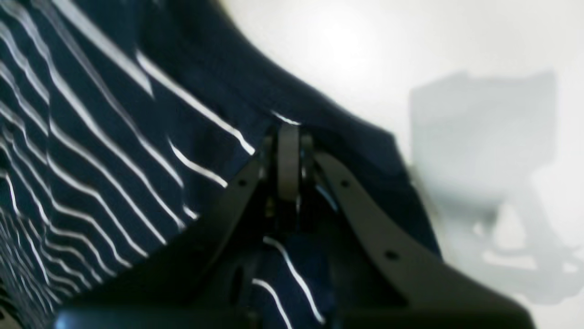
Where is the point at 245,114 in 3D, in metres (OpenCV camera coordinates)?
(-0.023, -0.024, 0.122)

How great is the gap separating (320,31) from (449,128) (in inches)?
2.46

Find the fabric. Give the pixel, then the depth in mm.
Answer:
[114,137], 162 mm

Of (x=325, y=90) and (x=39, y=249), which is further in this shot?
(x=39, y=249)

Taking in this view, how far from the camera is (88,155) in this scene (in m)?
0.18

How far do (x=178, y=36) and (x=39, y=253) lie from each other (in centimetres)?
29.4

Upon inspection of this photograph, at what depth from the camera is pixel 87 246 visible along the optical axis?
0.706ft

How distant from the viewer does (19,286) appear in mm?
312

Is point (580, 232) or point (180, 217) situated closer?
point (580, 232)

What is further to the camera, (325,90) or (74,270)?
(74,270)

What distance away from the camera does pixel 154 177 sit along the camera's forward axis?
160mm

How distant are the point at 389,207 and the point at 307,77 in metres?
0.06

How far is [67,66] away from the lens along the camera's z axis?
156 mm

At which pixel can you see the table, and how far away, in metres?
(365, 45), 0.095 metres

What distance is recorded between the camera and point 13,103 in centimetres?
19.0

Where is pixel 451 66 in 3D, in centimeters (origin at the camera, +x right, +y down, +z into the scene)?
(5.6, -3.5, 8.8)

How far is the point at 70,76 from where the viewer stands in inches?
6.20

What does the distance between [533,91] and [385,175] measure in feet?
0.18

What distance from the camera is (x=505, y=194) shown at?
95 mm
